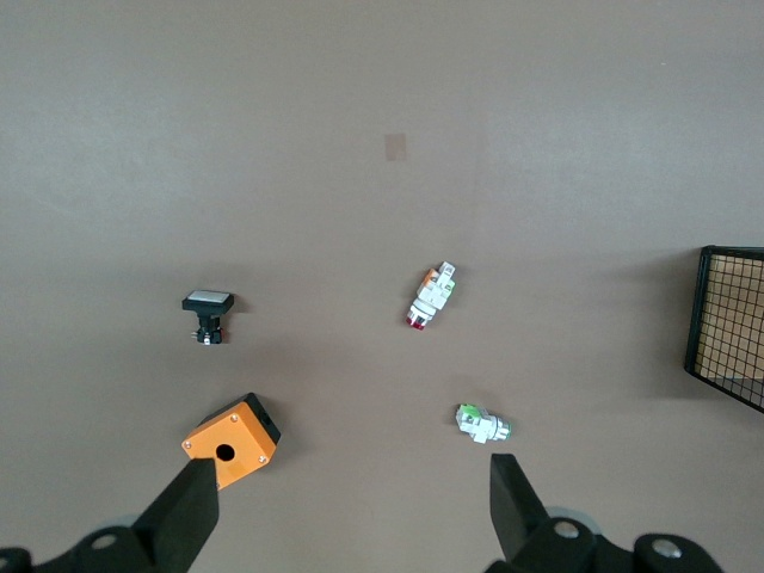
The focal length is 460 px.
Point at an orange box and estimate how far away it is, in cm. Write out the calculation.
Location: (240, 436)
Opposite edges: (214, 413), (251, 472)
Span in the image = √((251 - 214)² + (472 - 413)²) = 70 px
Actual span ≈ 7.9 cm
Distance = focal length × actual span / span in the image = 460 × 7.9 / 70 = 51.9 cm
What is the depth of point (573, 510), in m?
0.605
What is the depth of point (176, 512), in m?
0.120
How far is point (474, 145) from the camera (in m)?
0.523
